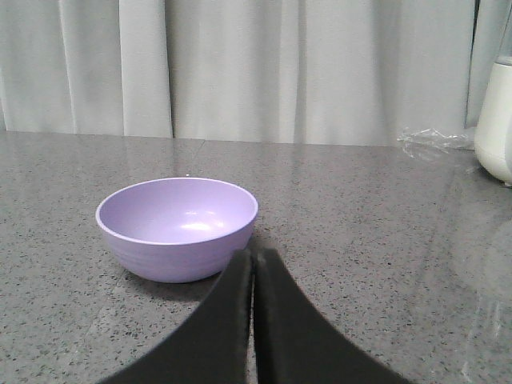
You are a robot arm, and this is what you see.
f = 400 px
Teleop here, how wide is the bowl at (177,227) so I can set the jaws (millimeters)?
113 mm
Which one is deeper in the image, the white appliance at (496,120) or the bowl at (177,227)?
the white appliance
